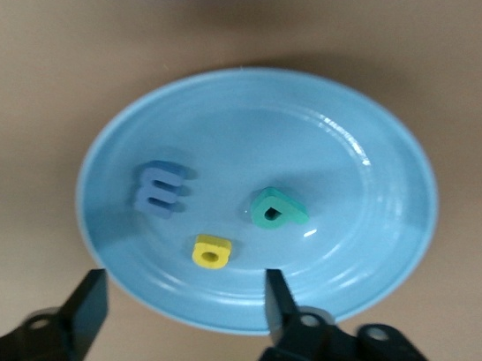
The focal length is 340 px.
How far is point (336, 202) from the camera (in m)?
0.202
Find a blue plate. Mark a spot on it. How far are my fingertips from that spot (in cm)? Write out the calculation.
Where the fingertips would meet: pixel (186, 282), depth: about 16.4 cm
Blue plate: pixel (249, 131), depth: about 18.2 cm
Forward = object depth - fingertip depth = 18.2 - 16.4 = 1.8 cm
Right of the fingertips: about 3.3 cm
Down from the fingertips: about -7.4 cm
Distance = sqrt(forward^2 + right^2 + down^2) = sqrt(1.8^2 + 3.3^2 + (-7.4)^2) = 8.3 cm
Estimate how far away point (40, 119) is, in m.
0.195
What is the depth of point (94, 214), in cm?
20.4
